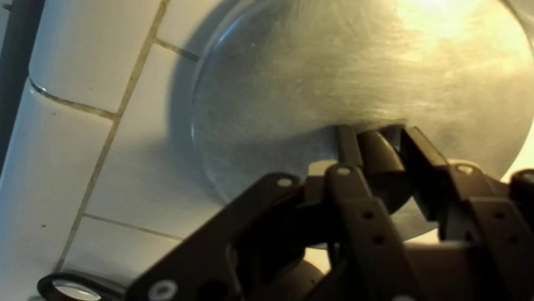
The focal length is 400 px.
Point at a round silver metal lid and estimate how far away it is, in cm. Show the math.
Pixel: (373, 40)
Opposite edges: (194, 82), (532, 54)
Apparent size = sqrt((532 - 194)^2 + (82 - 54)^2) = 339 px
True size ≈ 13.3 cm
Depth = focal length * true size / apparent size = 400 * 13.3 / 339 = 15.7 cm
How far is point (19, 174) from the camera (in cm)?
19.2
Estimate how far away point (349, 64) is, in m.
0.153
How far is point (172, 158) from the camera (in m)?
0.198
